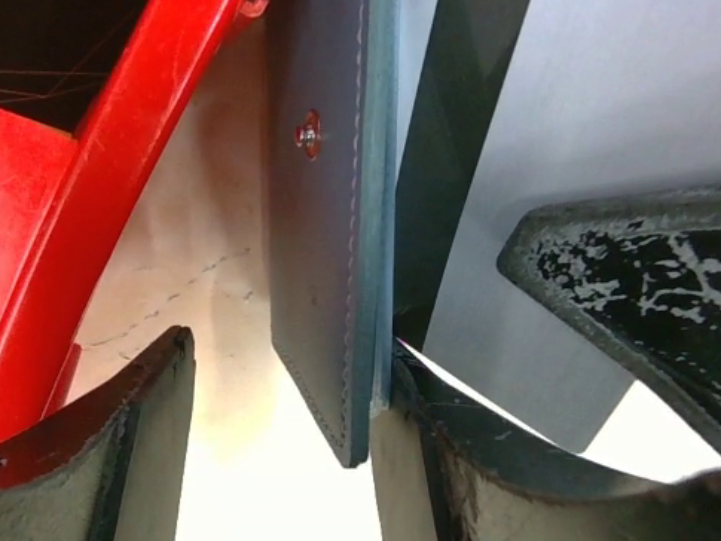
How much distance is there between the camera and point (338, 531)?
19.5 centimetres

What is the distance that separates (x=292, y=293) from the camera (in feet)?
0.455

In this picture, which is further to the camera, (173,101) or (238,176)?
(238,176)

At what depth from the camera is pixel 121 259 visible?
15.8 centimetres

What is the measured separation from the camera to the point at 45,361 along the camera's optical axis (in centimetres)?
8.7

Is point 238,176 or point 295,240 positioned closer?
point 295,240

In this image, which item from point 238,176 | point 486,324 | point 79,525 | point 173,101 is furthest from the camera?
point 238,176

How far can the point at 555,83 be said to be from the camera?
9.0cm

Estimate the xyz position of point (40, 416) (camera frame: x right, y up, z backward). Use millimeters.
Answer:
(-48, -22, -90)

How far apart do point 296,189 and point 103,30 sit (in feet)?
0.156

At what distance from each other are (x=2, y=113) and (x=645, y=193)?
0.135 m

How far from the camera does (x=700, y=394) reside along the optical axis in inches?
3.63

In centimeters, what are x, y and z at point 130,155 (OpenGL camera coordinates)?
(-3.0, 1.5, -8.1)

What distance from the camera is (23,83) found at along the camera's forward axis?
10.7cm

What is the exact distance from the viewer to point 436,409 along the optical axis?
0.097 metres

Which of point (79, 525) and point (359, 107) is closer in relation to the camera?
point (79, 525)

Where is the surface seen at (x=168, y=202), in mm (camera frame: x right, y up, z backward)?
(-49, 17, -158)

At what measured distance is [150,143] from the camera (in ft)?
0.266

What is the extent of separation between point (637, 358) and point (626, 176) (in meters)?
0.025

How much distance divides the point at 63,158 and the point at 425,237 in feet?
0.307

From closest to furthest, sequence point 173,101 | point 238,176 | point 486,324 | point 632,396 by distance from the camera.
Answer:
1. point 173,101
2. point 486,324
3. point 238,176
4. point 632,396

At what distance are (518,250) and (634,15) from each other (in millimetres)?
35
